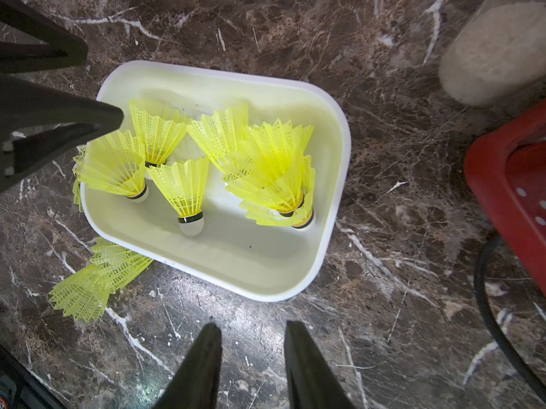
Operator: Suppose the image is mirrored so that its top and bottom trade places. Is the shuttlecock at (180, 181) then on the right or left side?
Robot: Left.
Operator: Suppose the right side of the image were blacked out. Would the part of the red basket at (523, 173) be hidden?
Robot: Yes.
Operator: On which side should I place a label so it sits over the shuttlecock, right or left?
Robot: Left.
